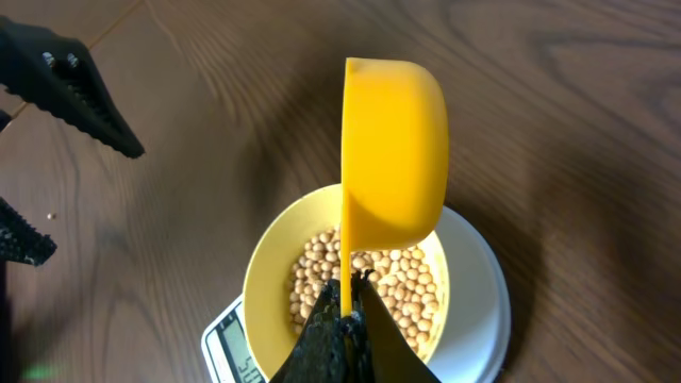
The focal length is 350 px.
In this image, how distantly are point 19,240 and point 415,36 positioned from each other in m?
0.362

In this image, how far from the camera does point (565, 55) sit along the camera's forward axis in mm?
277

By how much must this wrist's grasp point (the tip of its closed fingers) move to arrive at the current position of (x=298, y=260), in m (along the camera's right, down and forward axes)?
(-0.025, 0.012, 0.134)

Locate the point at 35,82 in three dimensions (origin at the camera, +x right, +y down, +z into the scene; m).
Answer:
(-0.147, -0.052, 0.166)

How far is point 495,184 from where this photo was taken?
254mm

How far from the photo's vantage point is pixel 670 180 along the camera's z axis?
0.699ft

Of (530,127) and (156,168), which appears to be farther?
(156,168)

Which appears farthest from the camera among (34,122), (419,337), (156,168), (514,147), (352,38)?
(34,122)

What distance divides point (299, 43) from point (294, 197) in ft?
0.697

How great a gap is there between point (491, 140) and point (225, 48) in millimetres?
389

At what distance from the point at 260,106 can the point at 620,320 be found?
0.365 meters

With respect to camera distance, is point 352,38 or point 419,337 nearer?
point 419,337

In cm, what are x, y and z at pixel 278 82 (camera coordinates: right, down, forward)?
(-6.9, -12.6, 40.4)

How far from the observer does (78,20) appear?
2.561 ft

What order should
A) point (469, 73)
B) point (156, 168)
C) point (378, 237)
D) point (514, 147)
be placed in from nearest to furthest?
point (378, 237) → point (514, 147) → point (469, 73) → point (156, 168)

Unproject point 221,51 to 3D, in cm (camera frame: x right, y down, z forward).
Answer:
(-16.3, -19.5, 48.6)

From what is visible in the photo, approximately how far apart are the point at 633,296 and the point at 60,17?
1159mm

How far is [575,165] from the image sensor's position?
23.8cm

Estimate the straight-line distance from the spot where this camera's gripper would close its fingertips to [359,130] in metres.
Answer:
0.051

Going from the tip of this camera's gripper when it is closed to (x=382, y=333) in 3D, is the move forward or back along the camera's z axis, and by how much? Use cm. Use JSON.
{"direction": "back", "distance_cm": 2.4}

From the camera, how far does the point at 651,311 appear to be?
0.191 meters

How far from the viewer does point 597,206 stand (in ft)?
0.729

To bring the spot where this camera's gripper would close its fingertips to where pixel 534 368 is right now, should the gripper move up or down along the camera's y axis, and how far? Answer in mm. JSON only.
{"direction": "down", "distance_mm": 70}

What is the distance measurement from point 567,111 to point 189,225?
357 millimetres

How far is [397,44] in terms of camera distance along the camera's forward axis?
1.165 ft

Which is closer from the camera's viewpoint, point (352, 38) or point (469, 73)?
point (469, 73)

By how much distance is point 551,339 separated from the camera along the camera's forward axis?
0.666 feet
